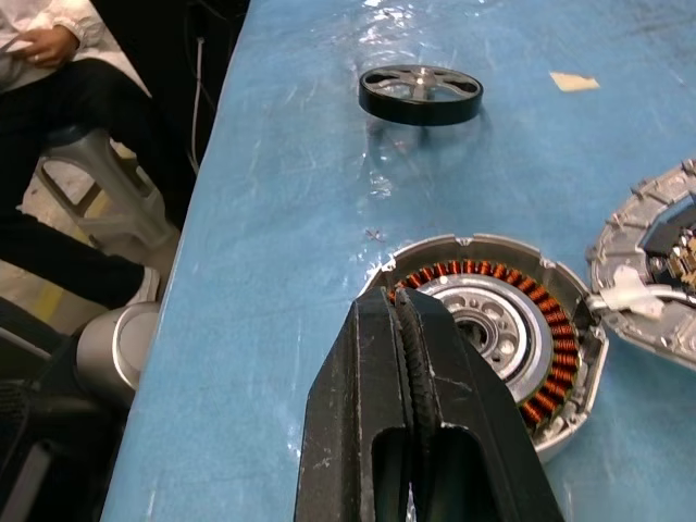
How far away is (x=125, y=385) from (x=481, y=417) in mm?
334

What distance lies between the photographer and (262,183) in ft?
1.016

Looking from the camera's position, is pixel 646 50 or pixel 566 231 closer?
pixel 566 231

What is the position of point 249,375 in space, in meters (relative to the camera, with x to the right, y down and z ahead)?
(-0.048, 0.055, 0.214)

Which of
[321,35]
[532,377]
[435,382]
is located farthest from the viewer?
[321,35]

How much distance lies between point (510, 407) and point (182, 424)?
0.606ft

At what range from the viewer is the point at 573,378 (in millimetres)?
152

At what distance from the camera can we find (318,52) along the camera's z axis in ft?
1.380

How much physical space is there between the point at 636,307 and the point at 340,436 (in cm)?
13.1

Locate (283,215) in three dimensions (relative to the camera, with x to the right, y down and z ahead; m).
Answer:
(-0.041, -0.032, 0.283)

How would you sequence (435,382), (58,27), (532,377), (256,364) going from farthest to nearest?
1. (58,27)
2. (256,364)
3. (532,377)
4. (435,382)

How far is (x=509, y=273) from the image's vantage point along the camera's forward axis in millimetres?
184

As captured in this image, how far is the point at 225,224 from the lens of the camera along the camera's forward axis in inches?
11.45

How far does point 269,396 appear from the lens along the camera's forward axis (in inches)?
8.07

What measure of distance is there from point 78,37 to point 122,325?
2.997 ft

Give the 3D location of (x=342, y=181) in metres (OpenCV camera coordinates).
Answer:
(-0.003, -0.056, 0.292)

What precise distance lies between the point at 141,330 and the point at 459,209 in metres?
0.274

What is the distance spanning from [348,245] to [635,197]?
141 mm

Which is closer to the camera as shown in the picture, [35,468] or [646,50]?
[35,468]

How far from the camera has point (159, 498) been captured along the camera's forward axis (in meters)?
0.188

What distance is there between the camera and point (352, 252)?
9.80 inches

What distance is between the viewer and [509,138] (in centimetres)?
27.8

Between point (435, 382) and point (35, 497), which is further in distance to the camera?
point (35, 497)
